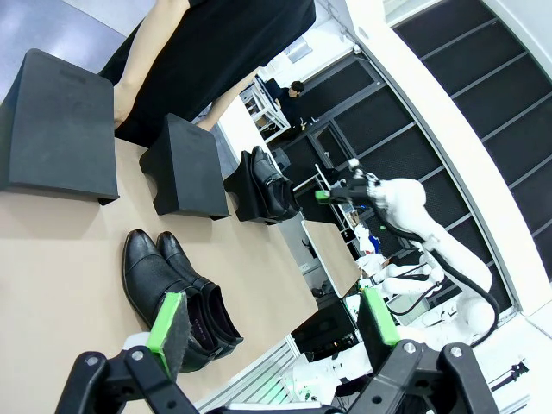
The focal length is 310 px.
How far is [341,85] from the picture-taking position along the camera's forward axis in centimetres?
470.2

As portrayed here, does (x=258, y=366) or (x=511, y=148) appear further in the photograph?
(x=511, y=148)

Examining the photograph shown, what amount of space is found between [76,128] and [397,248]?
14.504ft

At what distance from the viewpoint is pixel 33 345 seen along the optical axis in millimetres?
283

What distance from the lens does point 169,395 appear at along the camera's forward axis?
0.08 meters

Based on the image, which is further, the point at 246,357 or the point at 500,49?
the point at 500,49

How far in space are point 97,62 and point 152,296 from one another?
2342 mm

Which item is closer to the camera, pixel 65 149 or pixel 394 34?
pixel 65 149

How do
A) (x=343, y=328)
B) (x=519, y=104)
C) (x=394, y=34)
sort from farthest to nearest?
(x=394, y=34)
(x=519, y=104)
(x=343, y=328)

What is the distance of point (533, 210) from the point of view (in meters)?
3.08

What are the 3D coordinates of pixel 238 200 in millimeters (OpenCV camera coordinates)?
(-124, -38, 1046)

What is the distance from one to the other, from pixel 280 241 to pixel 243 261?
0.36m

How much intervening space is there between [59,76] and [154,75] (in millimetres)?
332

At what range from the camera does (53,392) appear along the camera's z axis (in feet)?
0.89

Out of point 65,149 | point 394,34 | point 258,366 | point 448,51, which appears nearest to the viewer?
point 65,149

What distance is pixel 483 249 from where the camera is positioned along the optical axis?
11.701 feet

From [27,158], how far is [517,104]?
4.80 metres

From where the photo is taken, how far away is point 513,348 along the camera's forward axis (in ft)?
8.10

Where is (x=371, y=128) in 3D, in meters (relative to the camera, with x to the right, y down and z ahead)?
(1.455, -1.257, 4.496)

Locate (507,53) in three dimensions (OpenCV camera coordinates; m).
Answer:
(3.316, -2.267, 3.156)

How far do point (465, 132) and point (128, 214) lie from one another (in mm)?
4292

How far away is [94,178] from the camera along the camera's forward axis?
453 mm

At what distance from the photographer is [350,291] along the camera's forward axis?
91.98 inches
